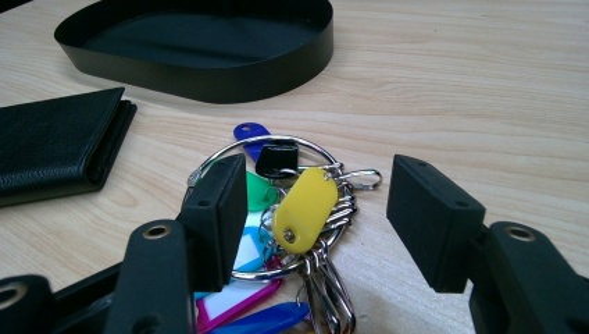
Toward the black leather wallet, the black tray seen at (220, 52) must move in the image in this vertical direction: down.
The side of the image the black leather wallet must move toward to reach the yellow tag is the right.
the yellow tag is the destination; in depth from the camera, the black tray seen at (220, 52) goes closer
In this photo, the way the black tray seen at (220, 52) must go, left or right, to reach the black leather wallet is left.
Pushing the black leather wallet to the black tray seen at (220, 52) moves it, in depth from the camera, farther
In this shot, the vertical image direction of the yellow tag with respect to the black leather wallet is down.
